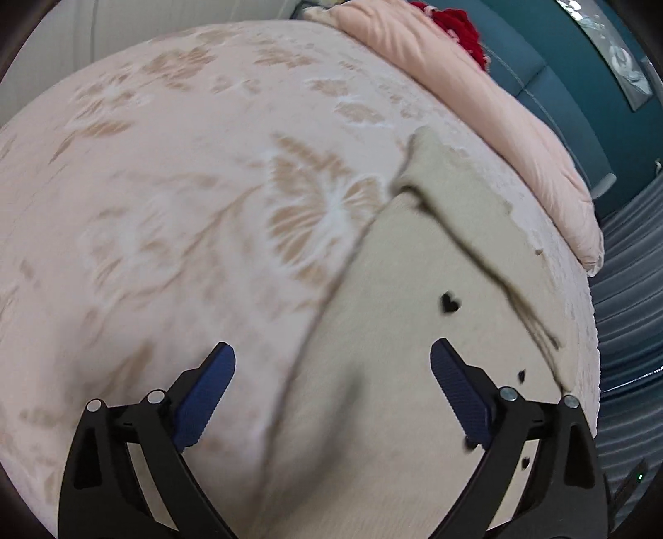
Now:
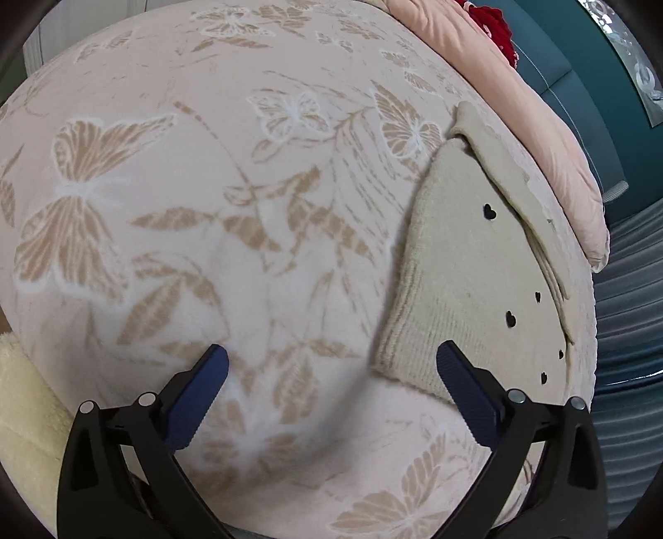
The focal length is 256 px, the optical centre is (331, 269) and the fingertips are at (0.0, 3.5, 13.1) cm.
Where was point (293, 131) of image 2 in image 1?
[124, 282]
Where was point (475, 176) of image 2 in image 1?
[429, 248]
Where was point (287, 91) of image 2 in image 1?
[129, 206]
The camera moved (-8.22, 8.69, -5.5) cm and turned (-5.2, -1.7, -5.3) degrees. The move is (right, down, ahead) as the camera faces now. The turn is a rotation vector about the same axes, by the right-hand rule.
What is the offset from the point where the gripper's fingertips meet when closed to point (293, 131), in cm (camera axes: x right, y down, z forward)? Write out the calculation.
In image 1: (124, 282)
Lens distortion: too large to triangulate
Depth ≈ 16.3 cm
Right of the camera ≈ -2.7 cm
Down from the camera ≈ -9.9 cm
From the fingertips = (right, down, depth) - fingertips = (-2.7, -9.9, 16.3) - (0.0, 3.5, 13.1) = (-2.7, -13.4, 3.2) cm
Between the fingers? no
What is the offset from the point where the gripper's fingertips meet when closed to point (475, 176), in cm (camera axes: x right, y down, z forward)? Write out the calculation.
In image 1: (429, 248)
Lens distortion: too large to triangulate
Depth ≈ 26.3 cm
Right of the camera ≈ 17.8 cm
Down from the camera ≈ -11.5 cm
From the fingertips = (right, down, depth) - fingertips = (17.8, -11.5, 26.3) - (0.0, 3.5, 13.1) = (17.8, -15.0, 13.2) cm
Between the fingers? no
